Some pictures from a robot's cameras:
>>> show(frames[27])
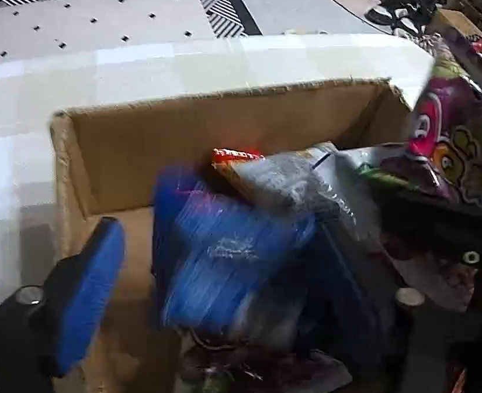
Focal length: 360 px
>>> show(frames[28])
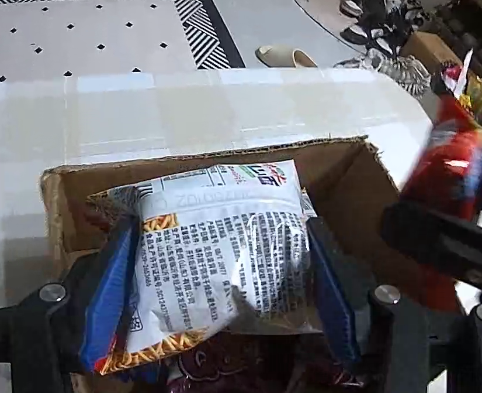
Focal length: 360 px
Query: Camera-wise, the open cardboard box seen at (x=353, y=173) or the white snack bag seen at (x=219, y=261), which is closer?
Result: white snack bag
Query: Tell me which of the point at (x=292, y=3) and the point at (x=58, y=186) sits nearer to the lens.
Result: point at (x=58, y=186)
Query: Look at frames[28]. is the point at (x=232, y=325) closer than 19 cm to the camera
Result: Yes
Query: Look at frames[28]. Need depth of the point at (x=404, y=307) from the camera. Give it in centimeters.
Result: 8
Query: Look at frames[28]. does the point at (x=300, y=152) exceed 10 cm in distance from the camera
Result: Yes
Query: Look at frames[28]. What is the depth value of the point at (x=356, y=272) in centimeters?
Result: 10
